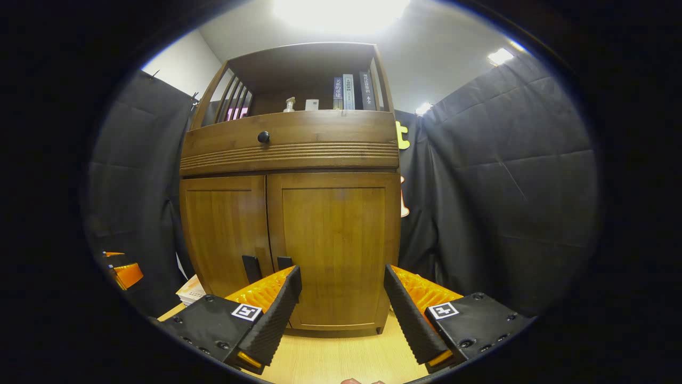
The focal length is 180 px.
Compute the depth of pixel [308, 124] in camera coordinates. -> 299 millimetres
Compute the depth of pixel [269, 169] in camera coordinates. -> 300 millimetres
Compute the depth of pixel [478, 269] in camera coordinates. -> 582 millimetres
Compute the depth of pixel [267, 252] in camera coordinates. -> 302 millimetres
